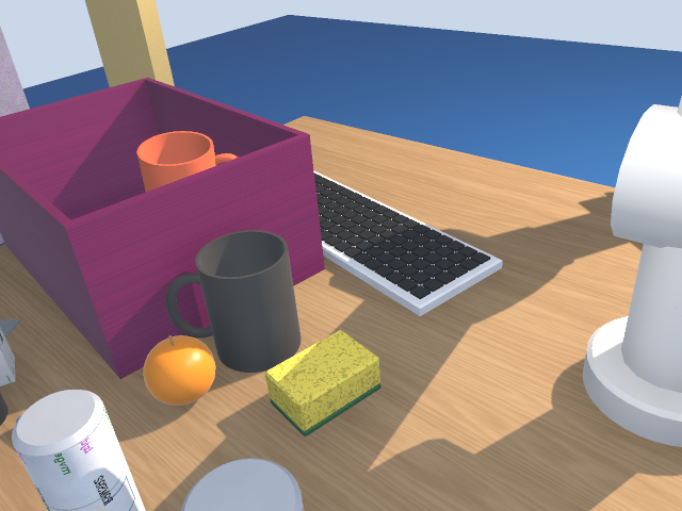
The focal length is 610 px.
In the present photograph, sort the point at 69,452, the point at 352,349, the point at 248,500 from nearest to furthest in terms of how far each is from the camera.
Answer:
1. the point at 69,452
2. the point at 248,500
3. the point at 352,349

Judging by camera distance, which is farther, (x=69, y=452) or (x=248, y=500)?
(x=248, y=500)

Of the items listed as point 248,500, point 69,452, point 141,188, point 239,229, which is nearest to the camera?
point 69,452

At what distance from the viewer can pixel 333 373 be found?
0.522 m

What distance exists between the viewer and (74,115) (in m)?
0.837

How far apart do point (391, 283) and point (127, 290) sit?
0.899 feet

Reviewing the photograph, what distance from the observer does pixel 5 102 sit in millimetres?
2420

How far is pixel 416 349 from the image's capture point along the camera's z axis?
59.6cm

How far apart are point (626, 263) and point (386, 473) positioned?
393mm

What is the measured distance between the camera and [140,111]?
89.7 cm

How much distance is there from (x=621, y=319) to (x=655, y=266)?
0.123 meters

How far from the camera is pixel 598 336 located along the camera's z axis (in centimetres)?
53.8

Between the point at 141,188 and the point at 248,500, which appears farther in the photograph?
the point at 141,188

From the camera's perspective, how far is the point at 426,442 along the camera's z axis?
499mm

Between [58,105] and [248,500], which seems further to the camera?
[58,105]

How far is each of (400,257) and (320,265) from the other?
0.311 feet

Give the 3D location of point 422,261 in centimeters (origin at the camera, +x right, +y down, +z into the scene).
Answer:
(9.3, 0.7, 69.7)

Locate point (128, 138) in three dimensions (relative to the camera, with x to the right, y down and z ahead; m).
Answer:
(-0.313, -0.172, 0.900)

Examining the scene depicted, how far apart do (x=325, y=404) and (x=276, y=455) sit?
5.7 centimetres

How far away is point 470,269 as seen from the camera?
0.678 meters

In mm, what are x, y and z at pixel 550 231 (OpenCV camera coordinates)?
(261, -30, 763)

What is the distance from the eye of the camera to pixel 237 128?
0.737m

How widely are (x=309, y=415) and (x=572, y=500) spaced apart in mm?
209
